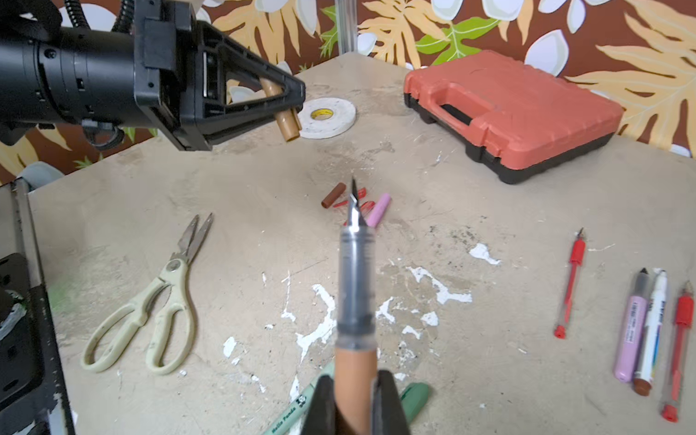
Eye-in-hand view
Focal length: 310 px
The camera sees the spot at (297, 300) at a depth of thirty-two centimetres.
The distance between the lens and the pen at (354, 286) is eight centimetres.
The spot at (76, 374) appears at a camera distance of twenty-nine centimetres.
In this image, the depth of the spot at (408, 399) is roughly twenty-four centimetres.
